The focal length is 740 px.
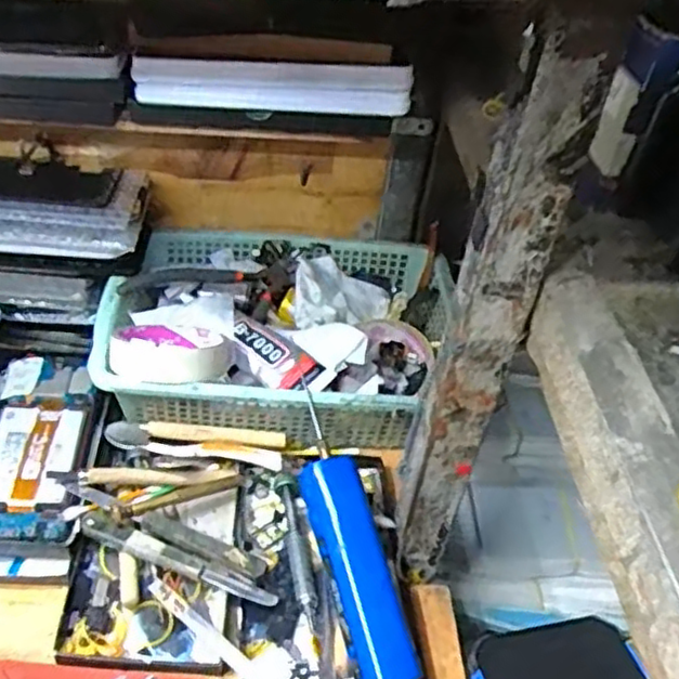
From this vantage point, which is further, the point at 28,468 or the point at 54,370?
the point at 54,370

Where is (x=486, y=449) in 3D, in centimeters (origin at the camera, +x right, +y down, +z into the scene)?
(13.2, 10.0, 68.9)

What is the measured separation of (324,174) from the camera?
1.990 feet

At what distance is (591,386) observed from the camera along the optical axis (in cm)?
30.9

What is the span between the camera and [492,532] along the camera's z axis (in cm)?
62.5

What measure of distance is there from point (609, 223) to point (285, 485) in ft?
0.857

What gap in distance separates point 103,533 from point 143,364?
0.116 metres

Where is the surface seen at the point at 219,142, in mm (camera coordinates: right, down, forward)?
(-96, -157, 585)

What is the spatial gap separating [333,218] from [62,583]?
356 millimetres

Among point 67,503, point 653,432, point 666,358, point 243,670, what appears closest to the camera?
point 653,432

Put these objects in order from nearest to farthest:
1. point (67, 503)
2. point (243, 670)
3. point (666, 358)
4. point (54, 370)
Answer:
point (666, 358) < point (243, 670) < point (67, 503) < point (54, 370)

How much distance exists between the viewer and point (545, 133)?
0.303m

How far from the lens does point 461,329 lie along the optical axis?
372 millimetres

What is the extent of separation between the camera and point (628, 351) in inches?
12.70

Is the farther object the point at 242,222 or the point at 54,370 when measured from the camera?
the point at 242,222

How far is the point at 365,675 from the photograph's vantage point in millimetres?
412

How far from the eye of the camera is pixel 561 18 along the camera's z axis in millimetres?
275

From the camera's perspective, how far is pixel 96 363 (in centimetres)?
49.7

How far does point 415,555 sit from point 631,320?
0.735 feet

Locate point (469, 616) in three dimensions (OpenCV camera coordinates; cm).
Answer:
(9.8, 21.2, 58.1)

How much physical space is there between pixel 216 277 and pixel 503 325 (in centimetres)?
30.0

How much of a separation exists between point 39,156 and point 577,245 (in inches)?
16.22

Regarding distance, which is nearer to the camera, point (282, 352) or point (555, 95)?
point (555, 95)
